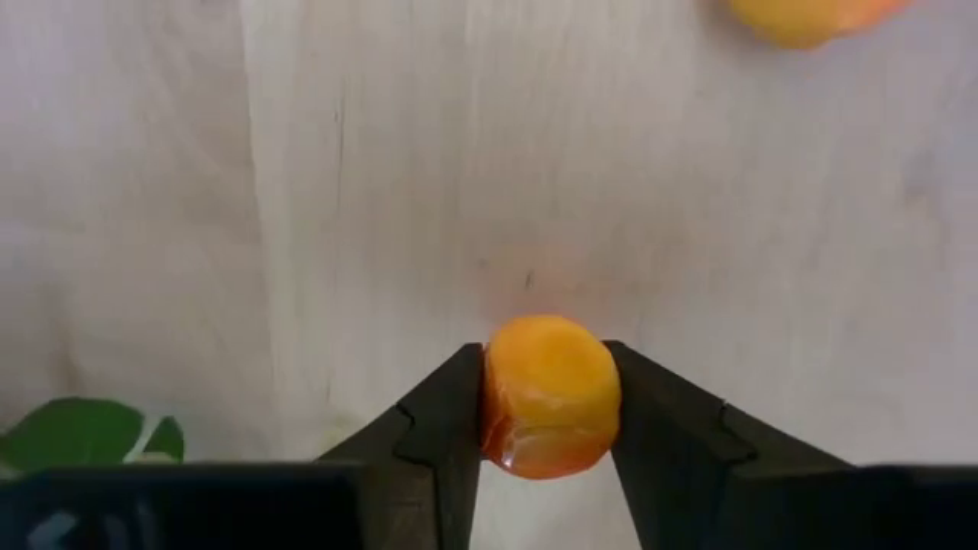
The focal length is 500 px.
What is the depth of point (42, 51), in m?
0.11
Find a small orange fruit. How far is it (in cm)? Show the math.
Position in the image: (552, 393)
Endpoints: (549, 478), (555, 316)
Size in pixels = sqrt((555 - 549)^2 + (478 - 316)^2) = 162 px
True size ≈ 2.9 cm
Distance = focal length * true size / size in pixels = 500 * 2.9 / 162 = 9.0 cm
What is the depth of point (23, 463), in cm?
11.2
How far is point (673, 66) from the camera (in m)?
0.10
